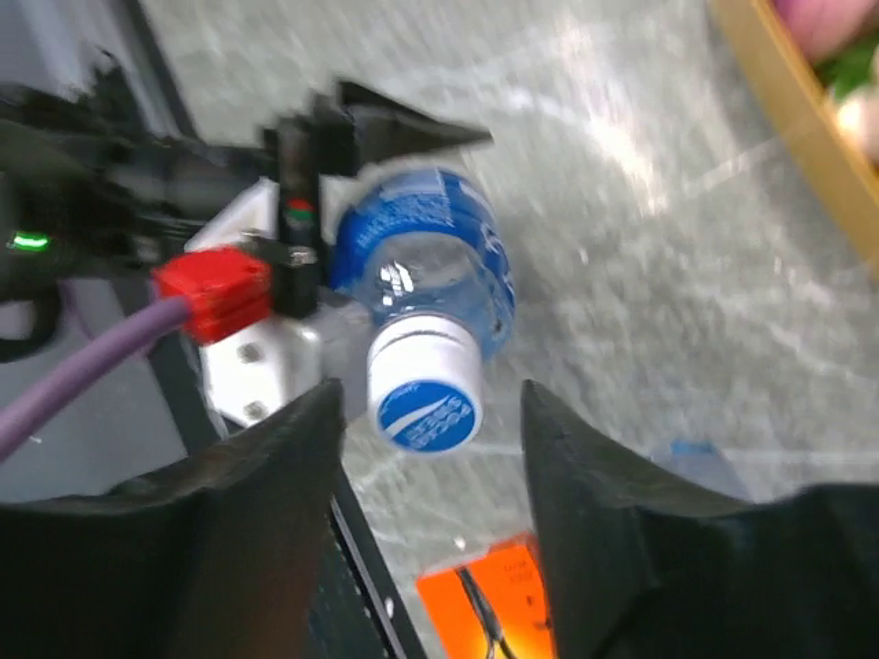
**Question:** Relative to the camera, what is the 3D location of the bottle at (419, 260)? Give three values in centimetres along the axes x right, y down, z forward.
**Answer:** (-0.9, -1.9, 15.6)

